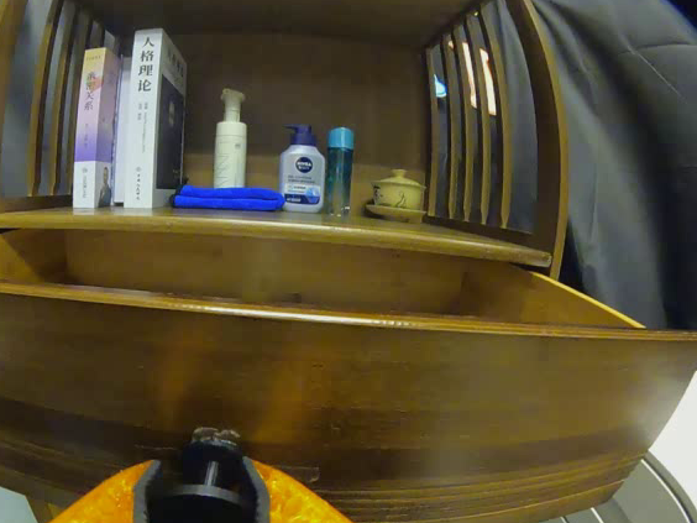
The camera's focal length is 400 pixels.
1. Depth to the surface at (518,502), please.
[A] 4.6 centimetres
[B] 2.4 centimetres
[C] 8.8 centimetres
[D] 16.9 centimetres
D
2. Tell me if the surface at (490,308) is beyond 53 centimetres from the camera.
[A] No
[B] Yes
A
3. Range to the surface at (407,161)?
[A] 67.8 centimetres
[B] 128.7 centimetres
A
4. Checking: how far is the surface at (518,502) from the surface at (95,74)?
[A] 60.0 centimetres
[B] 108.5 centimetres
A
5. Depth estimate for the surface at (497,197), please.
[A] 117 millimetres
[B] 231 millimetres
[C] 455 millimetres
C
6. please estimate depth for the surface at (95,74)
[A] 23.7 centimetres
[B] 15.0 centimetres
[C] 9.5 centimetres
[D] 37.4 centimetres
D
